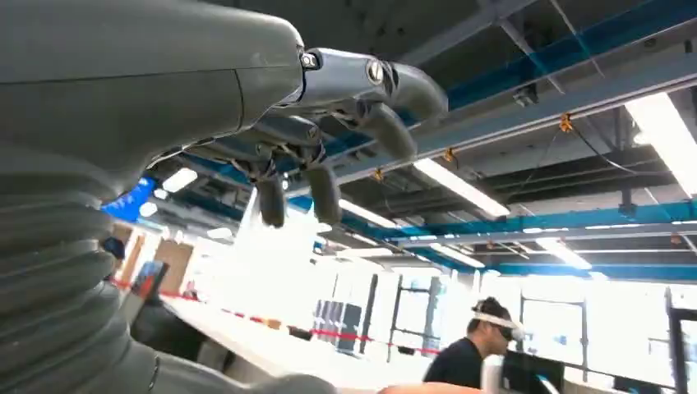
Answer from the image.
The depth of pixel (193, 336) is 880 millimeters.
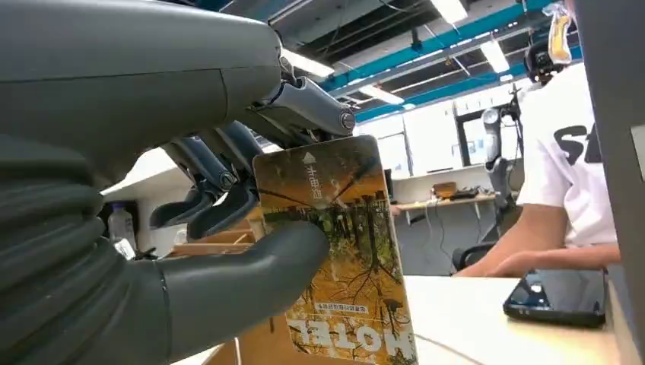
The depth of pixel (496, 130) is 1788 millimeters.
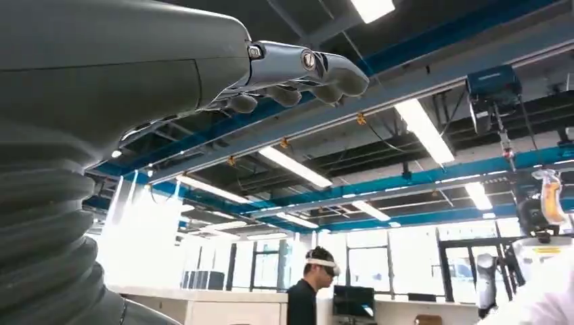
The depth of pixel (550, 206) is 1551 millimeters.
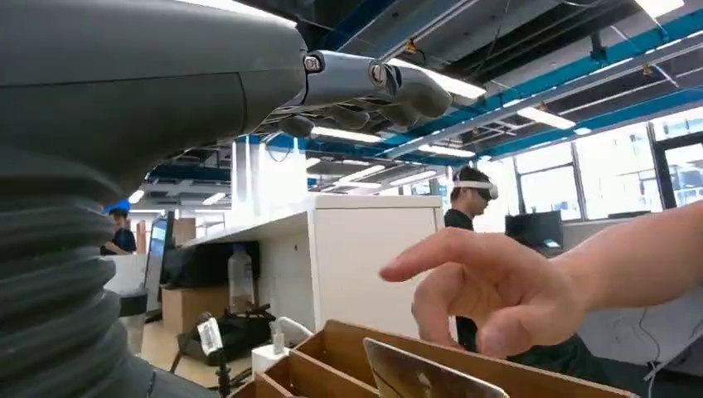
The depth of pixel (285, 371) is 227 millimeters.
